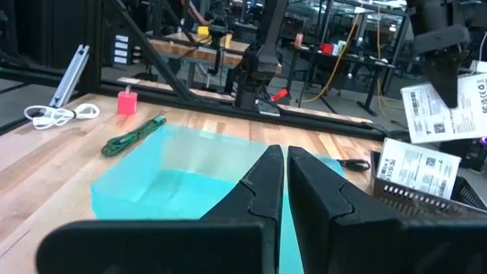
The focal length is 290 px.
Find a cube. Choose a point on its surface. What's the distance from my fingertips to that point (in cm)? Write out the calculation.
Where the fingertips would meet: at (291, 160), depth ≈ 10.9 cm
Cube: at (127, 101), depth ≈ 58.3 cm
Forward = object depth − fingertip depth = 58.3 − 10.9 = 47.4 cm
Right of the fingertips ≈ -28.1 cm
Down from the fingertips ≈ -3.7 cm
Distance = √(forward² + right² + down²) = √(47.4² + (-28.1)² + (-3.7)²) = 55.2 cm
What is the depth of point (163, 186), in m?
0.386
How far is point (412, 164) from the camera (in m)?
0.476
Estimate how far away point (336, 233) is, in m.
0.060
